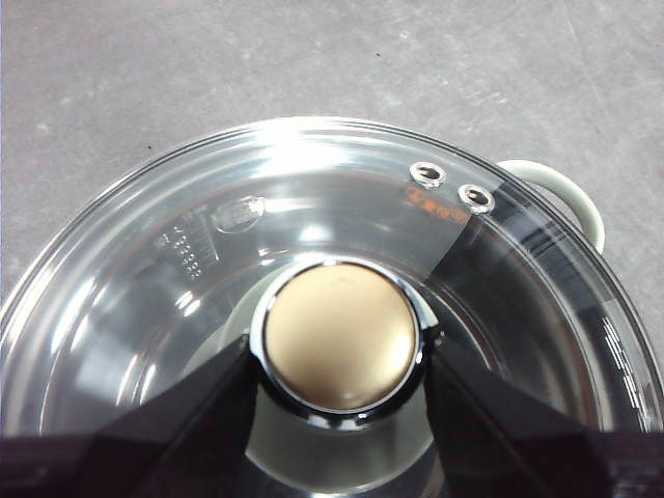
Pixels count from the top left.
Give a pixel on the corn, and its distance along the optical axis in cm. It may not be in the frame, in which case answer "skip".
skip

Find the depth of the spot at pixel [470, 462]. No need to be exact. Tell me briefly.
The spot at pixel [470, 462] sits about 9 cm away.

